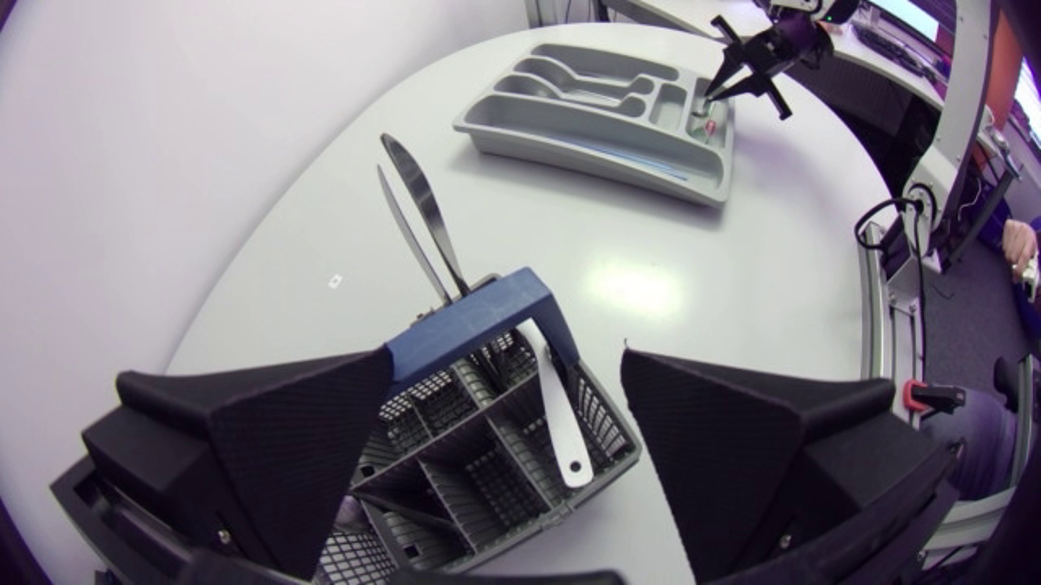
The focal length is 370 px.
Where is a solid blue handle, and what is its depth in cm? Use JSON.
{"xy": [469, 327], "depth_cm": 12.5}
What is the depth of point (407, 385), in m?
0.117
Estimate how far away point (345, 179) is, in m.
0.550
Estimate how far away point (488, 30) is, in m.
0.963
